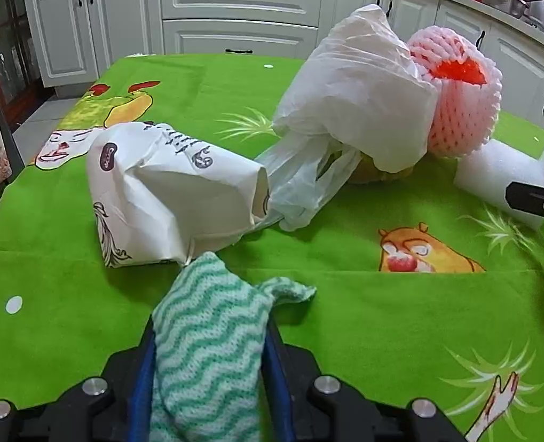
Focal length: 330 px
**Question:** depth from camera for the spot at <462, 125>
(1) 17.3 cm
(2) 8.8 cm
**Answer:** (1)

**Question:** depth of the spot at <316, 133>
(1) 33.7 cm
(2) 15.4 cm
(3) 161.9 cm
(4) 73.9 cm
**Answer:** (2)

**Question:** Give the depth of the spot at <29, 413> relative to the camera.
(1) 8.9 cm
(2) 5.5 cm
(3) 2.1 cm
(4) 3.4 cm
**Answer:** (2)

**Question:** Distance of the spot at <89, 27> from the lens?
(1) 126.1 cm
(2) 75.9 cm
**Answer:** (1)

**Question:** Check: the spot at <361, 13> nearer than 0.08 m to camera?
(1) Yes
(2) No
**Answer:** (2)

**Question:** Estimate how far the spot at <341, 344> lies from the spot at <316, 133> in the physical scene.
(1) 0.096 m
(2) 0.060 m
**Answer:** (1)

